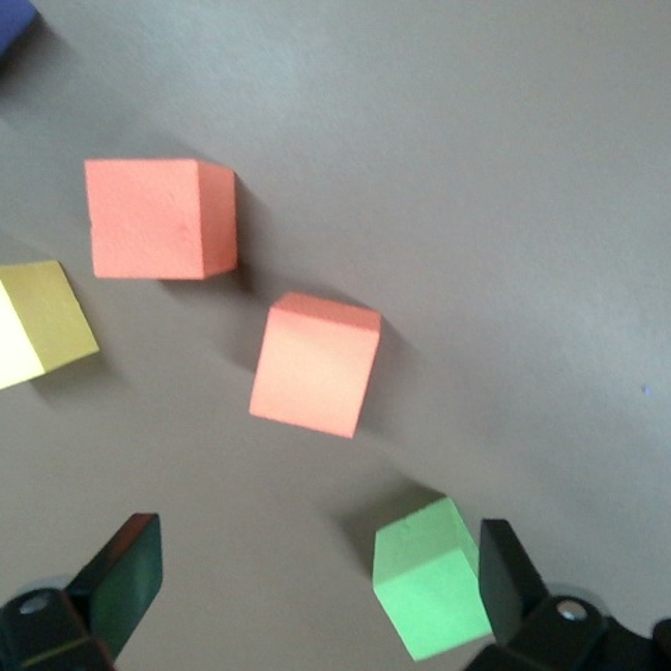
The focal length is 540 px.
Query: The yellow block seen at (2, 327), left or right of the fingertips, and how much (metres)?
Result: left by 0.187
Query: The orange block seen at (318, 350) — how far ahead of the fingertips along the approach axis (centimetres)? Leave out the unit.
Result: 13.1
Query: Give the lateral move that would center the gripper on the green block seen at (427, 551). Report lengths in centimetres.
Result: right by 5.3
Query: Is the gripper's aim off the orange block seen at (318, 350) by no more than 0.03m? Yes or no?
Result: No.
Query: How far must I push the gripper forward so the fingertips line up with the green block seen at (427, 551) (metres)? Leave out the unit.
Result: 0.155
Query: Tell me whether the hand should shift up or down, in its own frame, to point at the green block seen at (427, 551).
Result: down
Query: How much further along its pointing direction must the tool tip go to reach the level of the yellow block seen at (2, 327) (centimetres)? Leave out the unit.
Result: 14.1
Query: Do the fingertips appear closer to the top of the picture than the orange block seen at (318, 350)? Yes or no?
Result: No.
